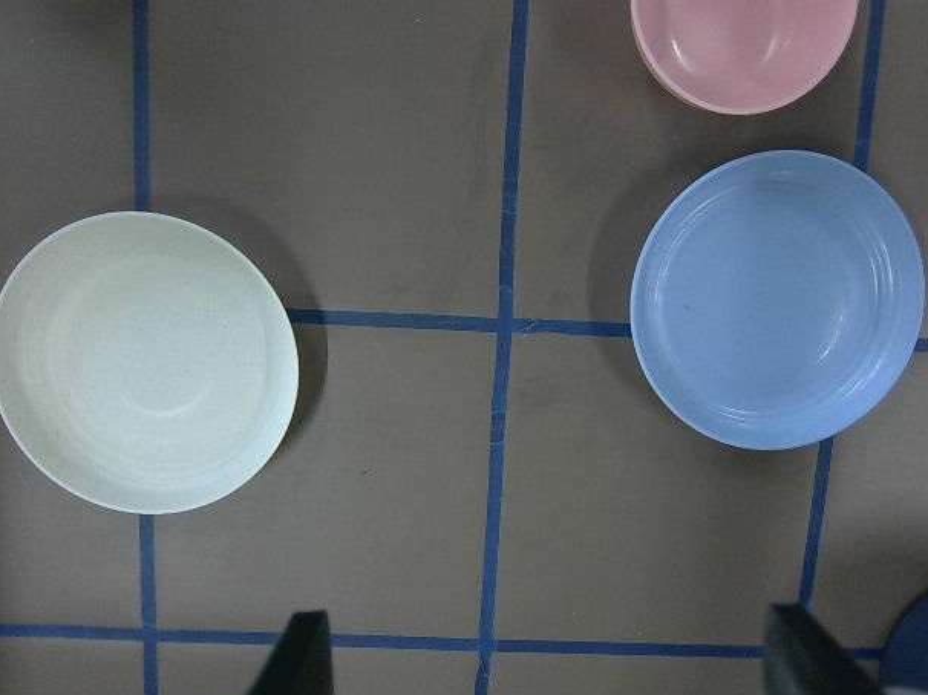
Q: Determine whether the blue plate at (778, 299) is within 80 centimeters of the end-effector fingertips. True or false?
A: true
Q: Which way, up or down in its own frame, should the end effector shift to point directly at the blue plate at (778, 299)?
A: up
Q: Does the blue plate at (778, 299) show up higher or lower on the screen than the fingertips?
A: higher
